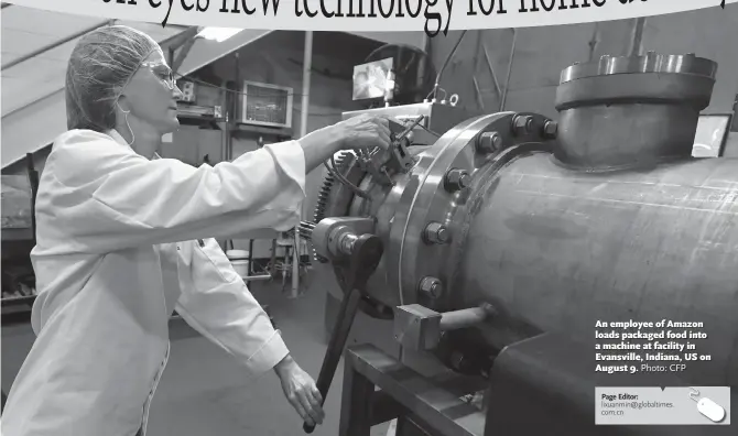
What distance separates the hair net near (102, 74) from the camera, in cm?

124.2 cm

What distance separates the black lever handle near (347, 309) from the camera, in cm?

123.4 cm

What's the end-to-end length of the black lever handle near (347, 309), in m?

0.486 m

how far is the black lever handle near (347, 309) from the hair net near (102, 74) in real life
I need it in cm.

80.1 cm

